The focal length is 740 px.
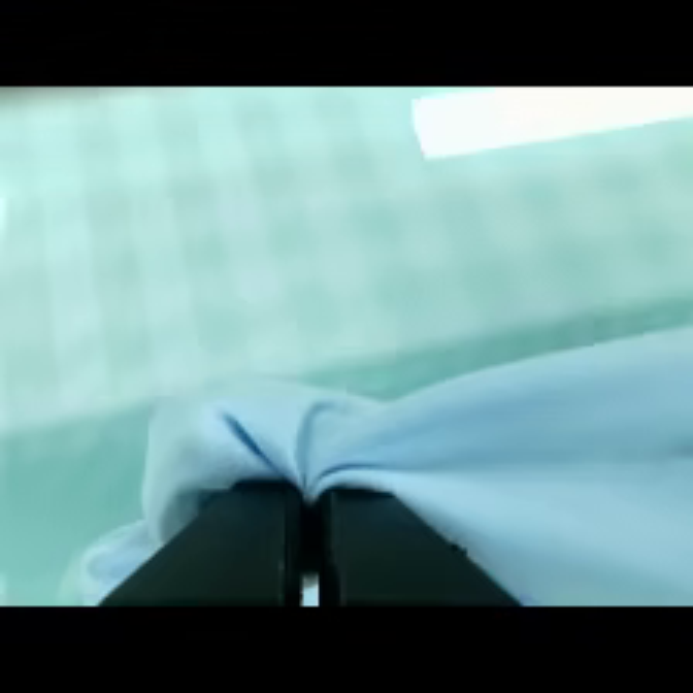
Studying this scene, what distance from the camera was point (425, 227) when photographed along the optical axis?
0.669 m

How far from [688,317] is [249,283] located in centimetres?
37.5

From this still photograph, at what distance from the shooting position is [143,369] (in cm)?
60.4

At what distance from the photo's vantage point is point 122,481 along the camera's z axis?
564mm

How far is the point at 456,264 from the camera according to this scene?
2.138 ft

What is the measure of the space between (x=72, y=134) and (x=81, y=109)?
0.029 metres

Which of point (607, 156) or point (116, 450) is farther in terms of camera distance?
point (607, 156)

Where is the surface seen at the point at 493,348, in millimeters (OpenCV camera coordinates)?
(141, -9, 617)

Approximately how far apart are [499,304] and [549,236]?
0.285 ft

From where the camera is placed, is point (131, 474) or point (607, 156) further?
point (607, 156)

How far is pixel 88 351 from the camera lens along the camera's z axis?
0.612 metres

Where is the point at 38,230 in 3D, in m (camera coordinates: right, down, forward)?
(-0.252, -0.114, 0.658)

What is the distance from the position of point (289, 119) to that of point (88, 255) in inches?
9.16

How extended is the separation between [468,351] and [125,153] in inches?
14.31

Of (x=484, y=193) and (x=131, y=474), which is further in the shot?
(x=484, y=193)

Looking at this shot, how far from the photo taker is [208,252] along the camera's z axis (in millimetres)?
652

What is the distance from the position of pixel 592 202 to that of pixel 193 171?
1.207ft

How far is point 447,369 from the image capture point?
609 millimetres

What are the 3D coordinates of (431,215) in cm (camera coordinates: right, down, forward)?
(9.9, -13.0, 67.4)

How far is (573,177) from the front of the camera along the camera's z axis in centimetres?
69.3

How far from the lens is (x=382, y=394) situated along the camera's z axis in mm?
600
